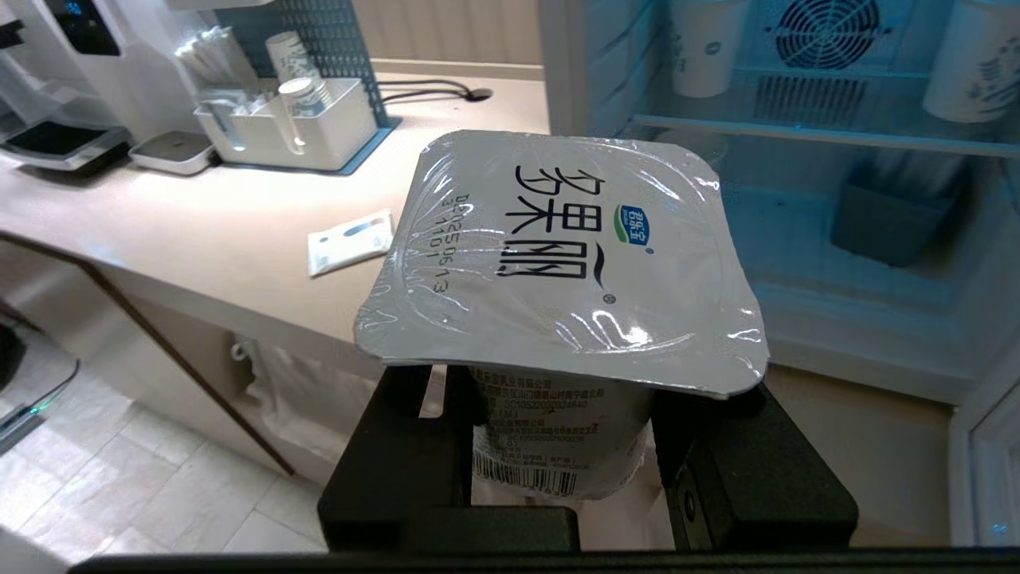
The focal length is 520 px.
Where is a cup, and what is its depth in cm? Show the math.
Location: (710, 53)
Endpoints: (672, 49), (738, 49)
Apparent size = 738 - 672 = 66 px
Real size ≈ 5.6 cm
Depth = focal length × real size / apparent size = 520 × 5.6 / 66 = 44.1 cm
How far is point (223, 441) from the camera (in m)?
1.525
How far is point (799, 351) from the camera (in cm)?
46.1
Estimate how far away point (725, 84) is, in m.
0.477
